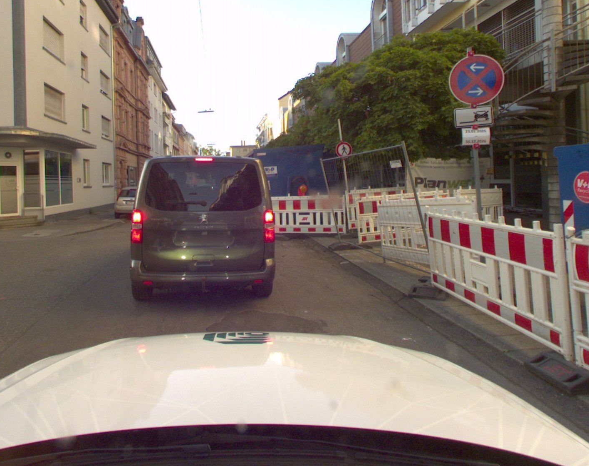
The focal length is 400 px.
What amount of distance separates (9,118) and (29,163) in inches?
231

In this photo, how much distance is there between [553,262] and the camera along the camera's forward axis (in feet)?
11.4

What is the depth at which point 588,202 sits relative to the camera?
4591 millimetres

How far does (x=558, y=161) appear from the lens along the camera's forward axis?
202 inches

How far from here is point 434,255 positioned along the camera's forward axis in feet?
17.9

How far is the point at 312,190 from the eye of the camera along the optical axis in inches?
500

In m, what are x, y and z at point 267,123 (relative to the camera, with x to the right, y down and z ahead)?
(-5.19, -19.26, 70.07)

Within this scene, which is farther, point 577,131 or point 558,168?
point 577,131

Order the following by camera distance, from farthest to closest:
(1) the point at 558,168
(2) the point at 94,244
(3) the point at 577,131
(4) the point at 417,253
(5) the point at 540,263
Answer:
1. (3) the point at 577,131
2. (2) the point at 94,244
3. (4) the point at 417,253
4. (1) the point at 558,168
5. (5) the point at 540,263

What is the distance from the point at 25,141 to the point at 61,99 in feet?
14.6

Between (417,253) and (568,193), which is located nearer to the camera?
(568,193)

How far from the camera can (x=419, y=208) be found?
21.4 feet

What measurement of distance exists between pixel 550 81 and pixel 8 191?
17.3 m

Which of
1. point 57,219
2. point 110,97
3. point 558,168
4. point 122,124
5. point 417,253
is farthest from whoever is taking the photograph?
point 122,124

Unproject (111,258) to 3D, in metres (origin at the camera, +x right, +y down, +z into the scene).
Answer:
(-3.75, 0.52, 7.82)

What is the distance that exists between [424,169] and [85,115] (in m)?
17.5

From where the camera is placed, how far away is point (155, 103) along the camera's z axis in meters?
41.3

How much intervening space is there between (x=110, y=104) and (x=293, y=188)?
1773 cm

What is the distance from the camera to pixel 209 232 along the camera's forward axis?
15.9 feet

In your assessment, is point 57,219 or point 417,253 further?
point 57,219

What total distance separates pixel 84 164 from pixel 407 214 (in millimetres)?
18476

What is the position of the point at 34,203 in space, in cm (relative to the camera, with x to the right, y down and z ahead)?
(-1031, -109, 1450)

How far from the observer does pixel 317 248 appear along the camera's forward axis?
31.9 ft
